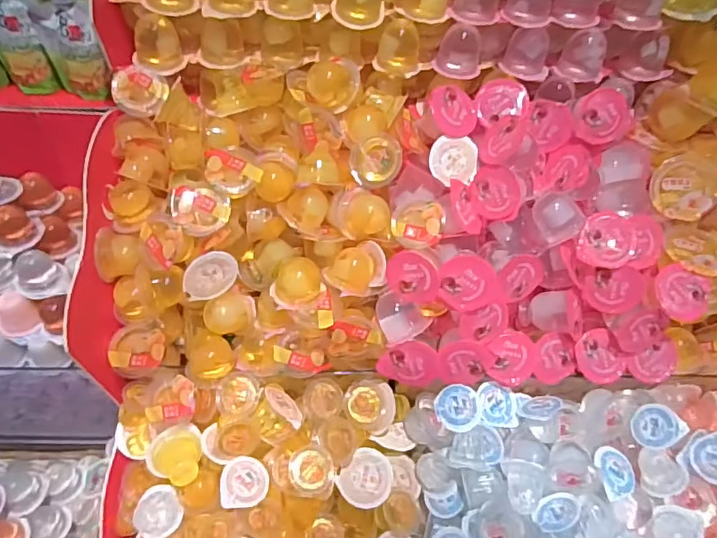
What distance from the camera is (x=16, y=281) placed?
0.543 meters

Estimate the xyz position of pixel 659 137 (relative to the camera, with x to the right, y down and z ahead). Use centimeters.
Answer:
(34.2, -14.9, 58.7)

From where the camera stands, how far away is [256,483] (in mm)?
514

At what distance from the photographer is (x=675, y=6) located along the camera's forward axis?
1.839ft

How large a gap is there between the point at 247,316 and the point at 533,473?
1.103ft

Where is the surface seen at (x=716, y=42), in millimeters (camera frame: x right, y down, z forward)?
(402, -254, 578)

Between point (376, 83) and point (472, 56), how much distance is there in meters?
0.113

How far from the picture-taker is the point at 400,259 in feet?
1.703

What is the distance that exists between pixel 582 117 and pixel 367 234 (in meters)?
0.255

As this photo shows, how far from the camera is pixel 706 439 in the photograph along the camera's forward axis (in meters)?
0.556

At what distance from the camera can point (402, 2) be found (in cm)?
55.4

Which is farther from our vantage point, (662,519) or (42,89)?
(42,89)

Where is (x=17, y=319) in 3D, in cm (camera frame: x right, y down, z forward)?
(-36.3, 5.3, 55.0)

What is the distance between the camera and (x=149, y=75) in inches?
21.35

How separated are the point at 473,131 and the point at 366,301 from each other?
0.224m

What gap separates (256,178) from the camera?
1.735ft

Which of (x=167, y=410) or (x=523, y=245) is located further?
(x=523, y=245)

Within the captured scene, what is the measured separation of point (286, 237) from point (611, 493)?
1.381 feet

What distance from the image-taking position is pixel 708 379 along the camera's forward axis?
627 millimetres

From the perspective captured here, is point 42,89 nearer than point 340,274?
No

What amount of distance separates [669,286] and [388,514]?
1.207ft
